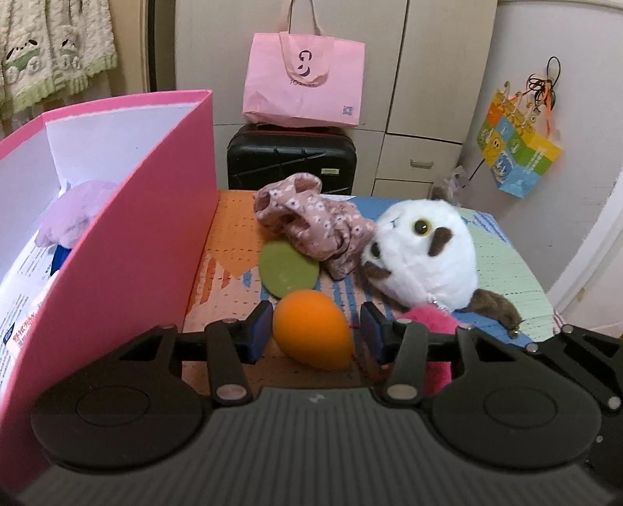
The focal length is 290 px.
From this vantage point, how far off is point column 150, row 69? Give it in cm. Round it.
52
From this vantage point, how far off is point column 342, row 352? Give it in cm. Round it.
14
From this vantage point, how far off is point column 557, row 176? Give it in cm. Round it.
54
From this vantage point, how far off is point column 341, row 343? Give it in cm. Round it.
13
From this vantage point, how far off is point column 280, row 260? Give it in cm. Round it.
18
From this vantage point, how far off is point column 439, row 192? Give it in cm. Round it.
106
